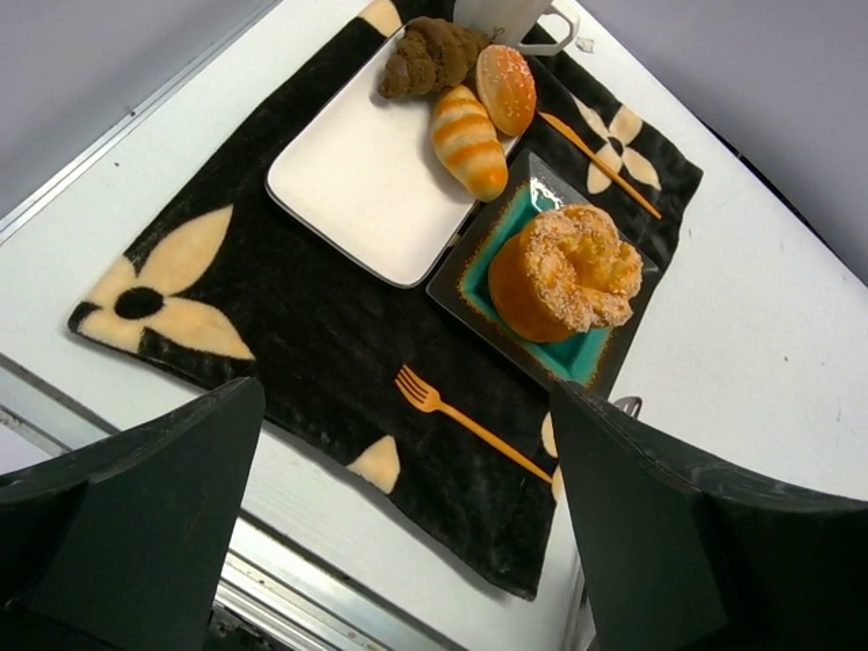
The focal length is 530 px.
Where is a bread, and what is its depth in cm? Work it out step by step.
Location: (465, 143)
Opposite edges: (440, 159), (496, 131)
Span in pixels = sqrt((496 - 440)**2 + (159 - 131)**2) = 63 px
Physical span ~ 5.7 cm
Depth = focal length * physical span / span in pixels = 530 * 5.7 / 63 = 48.0 cm
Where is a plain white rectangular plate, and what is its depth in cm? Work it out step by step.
Location: (360, 176)
Opposite edges: (328, 105), (458, 228)
Span in pixels = sqrt((458 - 328)**2 + (228 - 105)**2) = 179 px
Physical span ~ 15.9 cm
Depth = focal length * physical span / span in pixels = 530 * 15.9 / 179 = 47.1 cm
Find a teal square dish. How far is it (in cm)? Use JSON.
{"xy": [589, 360], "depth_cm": 52.5}
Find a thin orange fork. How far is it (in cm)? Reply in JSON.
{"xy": [421, 393], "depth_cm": 44.8}
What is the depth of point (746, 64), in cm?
65.9
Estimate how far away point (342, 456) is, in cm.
40.1
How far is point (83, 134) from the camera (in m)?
0.41
